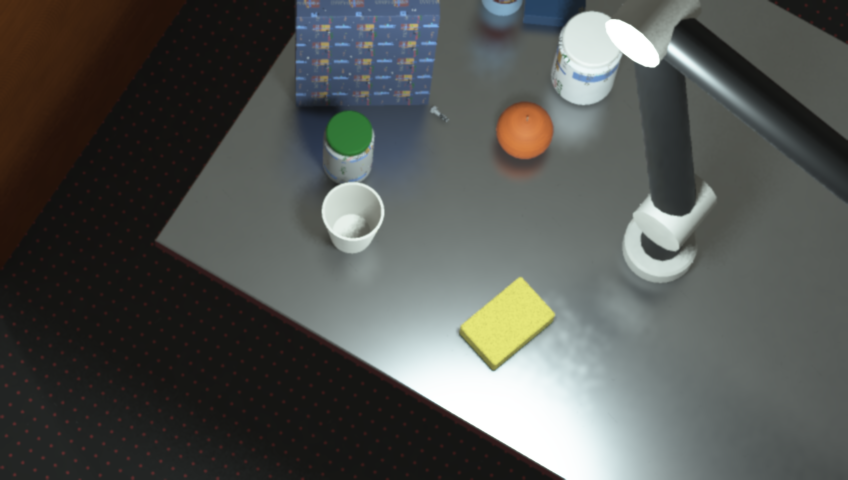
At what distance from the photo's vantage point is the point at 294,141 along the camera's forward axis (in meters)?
3.686

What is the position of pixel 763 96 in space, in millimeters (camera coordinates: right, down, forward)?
(392, -166, 3065)

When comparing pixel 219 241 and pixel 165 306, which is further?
pixel 165 306

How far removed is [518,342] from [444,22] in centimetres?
49.3

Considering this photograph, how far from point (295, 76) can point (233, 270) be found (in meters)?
0.285

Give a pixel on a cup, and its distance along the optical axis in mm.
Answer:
(352, 216), 3649 mm

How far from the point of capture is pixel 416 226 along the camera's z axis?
3.653 meters

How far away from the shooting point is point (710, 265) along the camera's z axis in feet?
11.994

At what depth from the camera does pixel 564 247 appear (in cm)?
365.4

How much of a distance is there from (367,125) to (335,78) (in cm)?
9.0

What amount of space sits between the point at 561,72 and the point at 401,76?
0.225m

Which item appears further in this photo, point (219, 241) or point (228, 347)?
point (228, 347)

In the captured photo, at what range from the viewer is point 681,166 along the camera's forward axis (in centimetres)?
335.3

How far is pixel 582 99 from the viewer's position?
3.700 m

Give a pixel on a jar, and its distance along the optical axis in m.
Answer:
(348, 147), 3.557 m

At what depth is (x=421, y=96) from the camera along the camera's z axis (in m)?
3.683

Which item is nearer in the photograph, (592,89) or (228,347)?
(592,89)

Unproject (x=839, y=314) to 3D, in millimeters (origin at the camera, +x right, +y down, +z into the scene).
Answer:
(570, 102, 3642)

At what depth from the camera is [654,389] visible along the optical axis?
3.593 meters
